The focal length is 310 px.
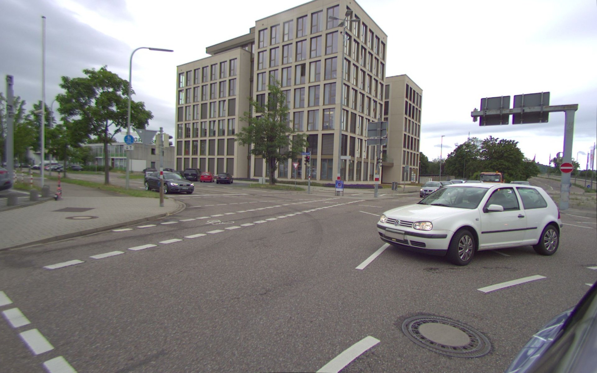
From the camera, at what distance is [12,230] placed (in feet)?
22.3

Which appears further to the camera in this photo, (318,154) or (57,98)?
(318,154)

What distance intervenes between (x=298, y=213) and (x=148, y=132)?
7.12 metres

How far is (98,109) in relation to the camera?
1947cm

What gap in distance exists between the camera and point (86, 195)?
15076 millimetres

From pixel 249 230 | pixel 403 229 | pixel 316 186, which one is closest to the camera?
pixel 403 229

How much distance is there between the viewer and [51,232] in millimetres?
6905

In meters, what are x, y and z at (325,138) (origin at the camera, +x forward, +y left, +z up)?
(44.73, -4.54, 6.18)

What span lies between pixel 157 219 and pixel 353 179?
40.4 meters

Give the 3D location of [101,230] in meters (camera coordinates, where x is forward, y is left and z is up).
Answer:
(7.66, 4.80, -1.14)

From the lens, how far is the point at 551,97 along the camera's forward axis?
18585mm

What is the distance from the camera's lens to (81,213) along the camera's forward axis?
9712 mm

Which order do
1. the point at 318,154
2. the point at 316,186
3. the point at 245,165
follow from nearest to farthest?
the point at 316,186, the point at 318,154, the point at 245,165

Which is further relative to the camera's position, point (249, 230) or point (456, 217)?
point (249, 230)

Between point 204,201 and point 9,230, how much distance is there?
897 centimetres

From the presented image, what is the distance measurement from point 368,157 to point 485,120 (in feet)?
104

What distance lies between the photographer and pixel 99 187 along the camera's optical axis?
19982 millimetres

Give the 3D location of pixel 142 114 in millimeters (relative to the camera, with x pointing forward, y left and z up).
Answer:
(21213, 10440, 4504)

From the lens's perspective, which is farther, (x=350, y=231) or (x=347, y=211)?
(x=347, y=211)

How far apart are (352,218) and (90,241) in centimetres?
776

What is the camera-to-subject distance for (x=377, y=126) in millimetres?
25508

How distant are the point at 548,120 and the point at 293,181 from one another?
29.9 m

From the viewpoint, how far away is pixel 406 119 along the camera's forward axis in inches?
2706
